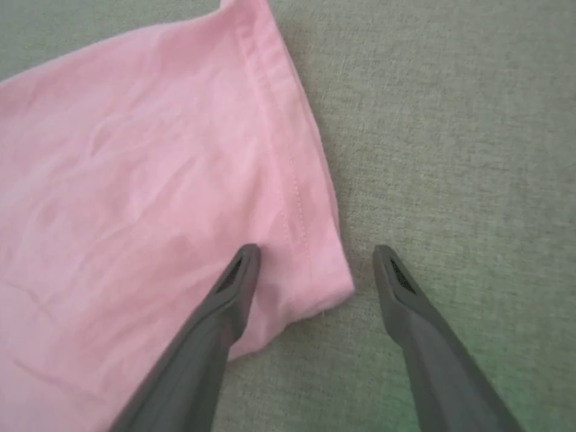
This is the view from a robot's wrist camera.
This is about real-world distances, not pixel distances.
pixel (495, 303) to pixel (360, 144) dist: 77 mm
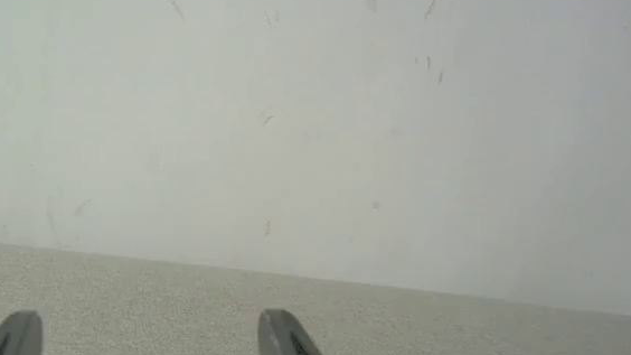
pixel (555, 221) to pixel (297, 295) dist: 427 mm
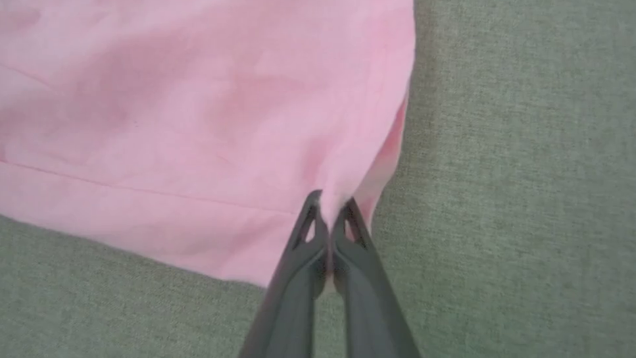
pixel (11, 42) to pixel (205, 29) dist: 108 mm
